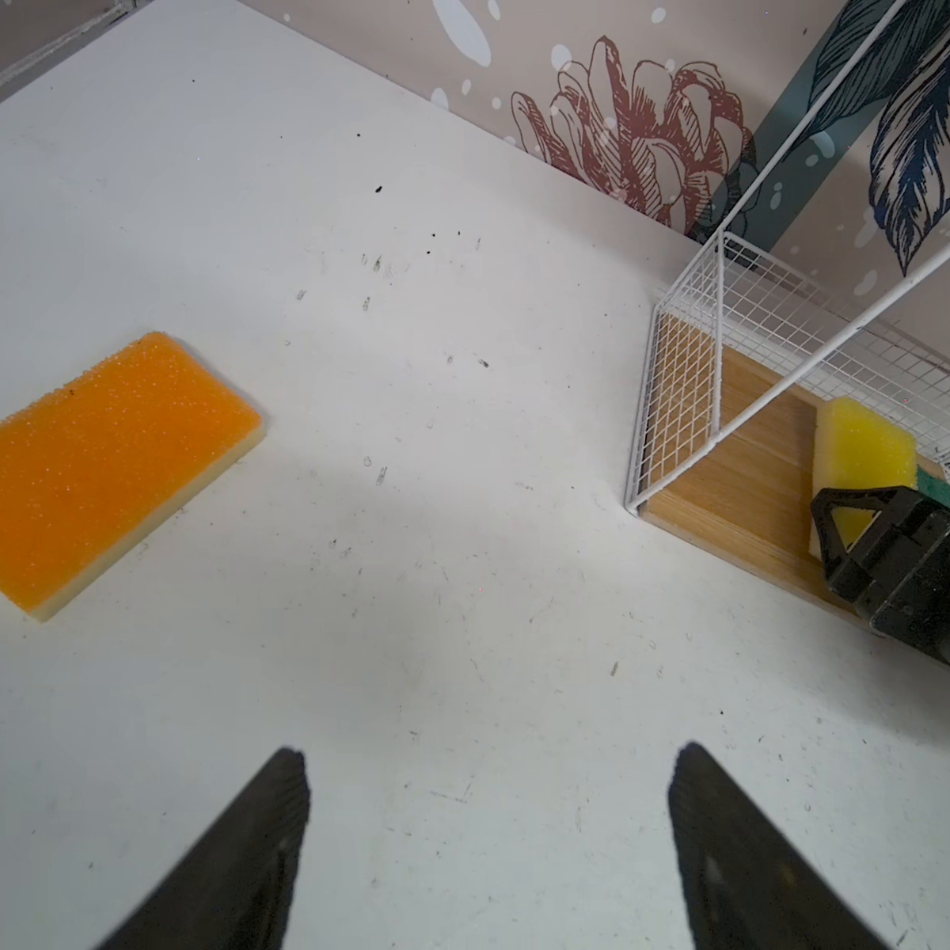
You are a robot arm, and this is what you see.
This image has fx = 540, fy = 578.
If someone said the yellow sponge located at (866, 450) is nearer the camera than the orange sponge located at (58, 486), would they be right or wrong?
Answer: wrong
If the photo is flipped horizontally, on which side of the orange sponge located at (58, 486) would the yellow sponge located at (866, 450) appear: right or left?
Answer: left
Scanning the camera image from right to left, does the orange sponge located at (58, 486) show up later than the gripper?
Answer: yes
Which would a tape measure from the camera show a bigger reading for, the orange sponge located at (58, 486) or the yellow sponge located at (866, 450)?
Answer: the yellow sponge
